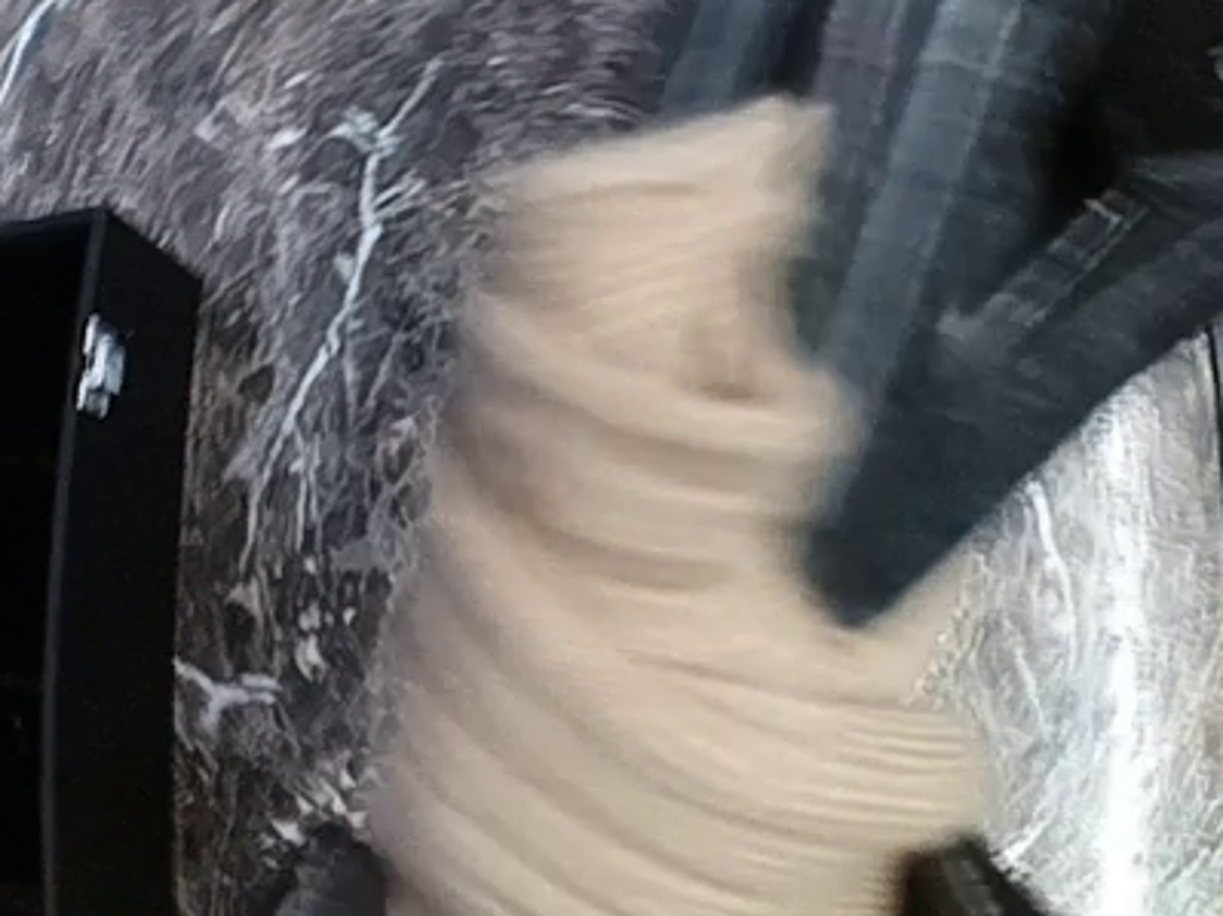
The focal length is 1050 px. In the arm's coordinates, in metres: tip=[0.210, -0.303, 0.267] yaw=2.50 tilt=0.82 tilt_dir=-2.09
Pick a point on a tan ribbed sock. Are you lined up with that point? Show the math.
Tan ribbed sock: pixel (663, 782)
Where the gripper would land if lowered straight down: (640, 870)
Error right in the picture ≈ 0.007 m
Error up in the picture ≈ 0.012 m
Picture right, in the arm's axes = (cos(yaw), sin(yaw)) = (cos(2.50), sin(2.50)) = (-0.801, 0.598)
Picture up, in the arm's axes = (-sin(yaw), cos(yaw)) = (-0.598, -0.801)
Move = error right * picture right + error up * picture up = 0.007 * (-0.801, 0.598) + 0.012 * (-0.598, -0.801) = (-0.013, -0.005) m
New position = tip + move = (0.210, -0.303) + (-0.013, -0.005) = (0.197, -0.308) m
Length of the move = sqrt((-0.013)^2 + (-0.005)^2) = 0.014 m
Lined up (within 0.02 m)? 0.014 < 0.02, so yes
